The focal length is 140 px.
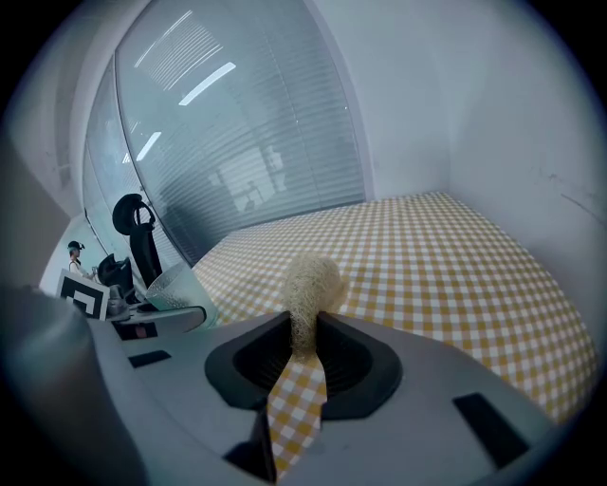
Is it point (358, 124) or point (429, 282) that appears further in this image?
point (358, 124)

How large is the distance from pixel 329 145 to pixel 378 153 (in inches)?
5.58

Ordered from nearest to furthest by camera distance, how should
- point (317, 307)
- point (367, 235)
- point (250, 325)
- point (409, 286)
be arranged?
point (250, 325)
point (317, 307)
point (409, 286)
point (367, 235)

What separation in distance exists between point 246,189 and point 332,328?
538mm

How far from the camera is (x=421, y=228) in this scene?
229 millimetres

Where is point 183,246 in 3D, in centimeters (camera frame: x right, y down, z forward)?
(-76.0, 2.5, 74.8)

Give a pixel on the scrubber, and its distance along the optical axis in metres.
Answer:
(312,280), 0.117 metres

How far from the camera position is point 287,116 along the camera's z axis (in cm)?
34.0

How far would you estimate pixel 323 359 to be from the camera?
0.292ft

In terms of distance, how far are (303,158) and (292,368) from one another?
1.580ft

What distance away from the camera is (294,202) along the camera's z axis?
0.494 m

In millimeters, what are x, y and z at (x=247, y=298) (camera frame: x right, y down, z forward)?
(-95, 93, 220)

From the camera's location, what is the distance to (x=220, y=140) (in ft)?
1.317

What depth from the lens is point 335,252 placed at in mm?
255

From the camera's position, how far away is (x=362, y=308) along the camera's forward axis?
15.1 cm

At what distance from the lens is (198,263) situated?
40.5 cm

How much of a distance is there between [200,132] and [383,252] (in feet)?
2.248

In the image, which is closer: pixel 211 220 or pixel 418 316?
pixel 418 316
